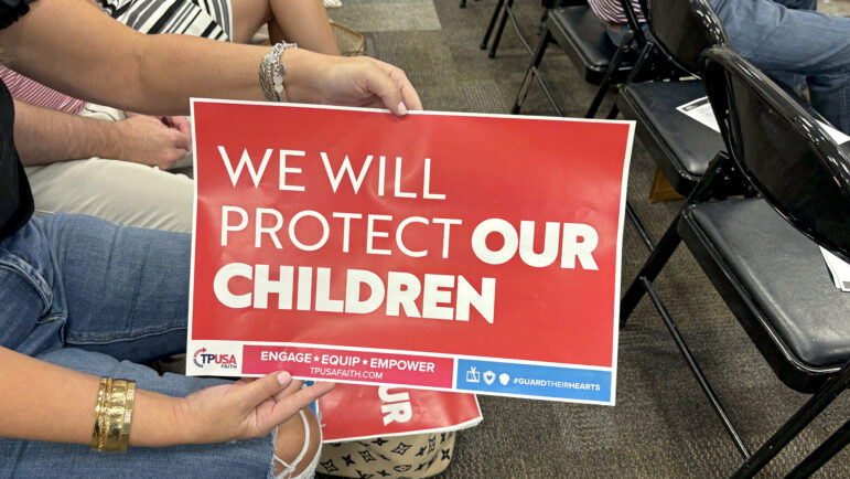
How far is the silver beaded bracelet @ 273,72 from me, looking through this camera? approx. 80.2 cm
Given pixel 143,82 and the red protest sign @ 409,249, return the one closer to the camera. the red protest sign @ 409,249
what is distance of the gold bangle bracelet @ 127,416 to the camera approx. 72.0 cm
